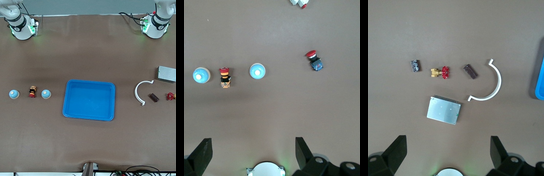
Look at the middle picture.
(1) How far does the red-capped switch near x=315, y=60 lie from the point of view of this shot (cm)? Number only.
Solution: 56.5
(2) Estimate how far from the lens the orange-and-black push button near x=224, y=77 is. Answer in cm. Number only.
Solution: 54.8
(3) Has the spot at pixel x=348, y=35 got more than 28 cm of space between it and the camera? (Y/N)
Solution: Y
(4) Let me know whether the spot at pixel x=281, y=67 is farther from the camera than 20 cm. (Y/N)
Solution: Y
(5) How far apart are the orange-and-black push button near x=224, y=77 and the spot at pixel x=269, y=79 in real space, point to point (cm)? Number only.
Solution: 18.0
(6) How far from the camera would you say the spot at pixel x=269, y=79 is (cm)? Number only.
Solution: 59.4
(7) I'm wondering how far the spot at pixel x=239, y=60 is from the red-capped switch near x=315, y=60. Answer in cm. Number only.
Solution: 29.9
